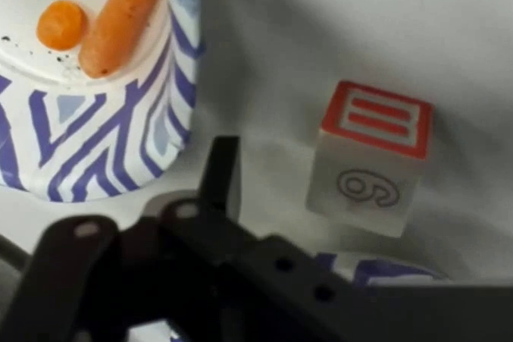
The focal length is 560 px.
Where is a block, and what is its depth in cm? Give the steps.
Position in the image: (375, 129)
Endpoints: (349, 223), (389, 92)
Apparent size = √((389 - 349)² + (223 - 92)²) = 137 px
Real size ≈ 4.1 cm
Distance = focal length × real size / apparent size = 560 × 4.1 / 137 = 16.8 cm
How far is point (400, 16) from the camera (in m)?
0.159
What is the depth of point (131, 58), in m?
0.189
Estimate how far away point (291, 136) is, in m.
0.191
